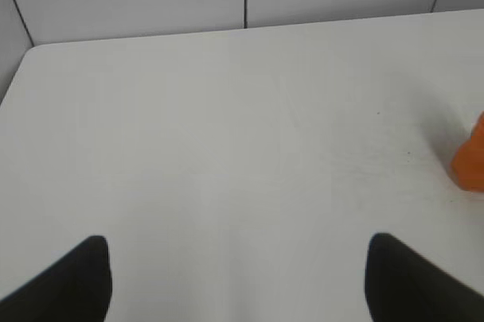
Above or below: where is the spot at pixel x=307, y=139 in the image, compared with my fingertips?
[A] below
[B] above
[B] above
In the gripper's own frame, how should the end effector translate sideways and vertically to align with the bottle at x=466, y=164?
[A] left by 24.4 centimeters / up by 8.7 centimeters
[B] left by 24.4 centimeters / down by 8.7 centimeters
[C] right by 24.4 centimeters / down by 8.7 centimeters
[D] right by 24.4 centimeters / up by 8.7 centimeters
[C] right by 24.4 centimeters / down by 8.7 centimeters
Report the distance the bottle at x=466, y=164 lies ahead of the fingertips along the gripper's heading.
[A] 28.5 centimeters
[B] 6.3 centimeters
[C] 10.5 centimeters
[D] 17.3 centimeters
[A] 28.5 centimeters
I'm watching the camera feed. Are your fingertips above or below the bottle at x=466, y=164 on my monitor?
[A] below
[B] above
[A] below
